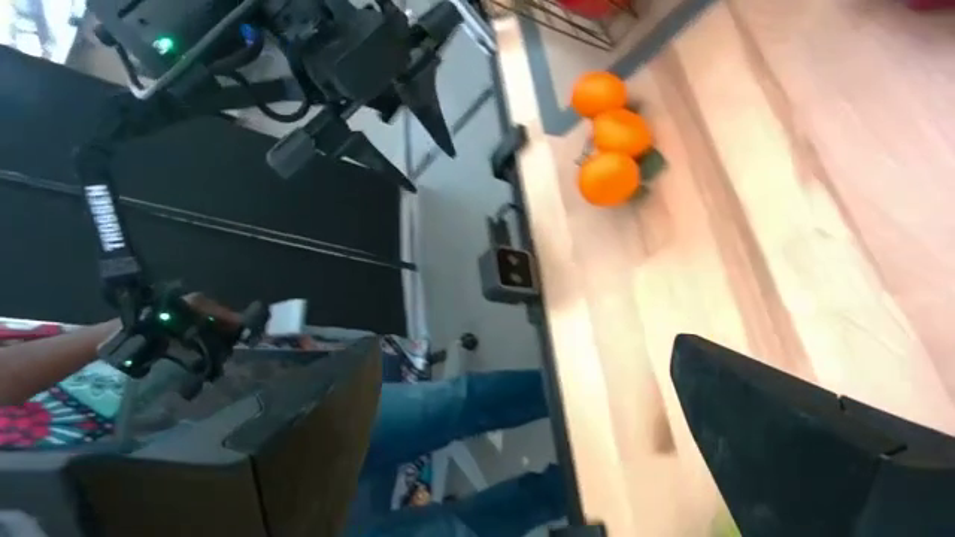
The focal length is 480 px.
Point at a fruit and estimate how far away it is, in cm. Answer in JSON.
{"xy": [599, 96], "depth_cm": 36.8}
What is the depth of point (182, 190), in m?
1.942
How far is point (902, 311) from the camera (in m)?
0.230
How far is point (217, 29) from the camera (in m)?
0.299
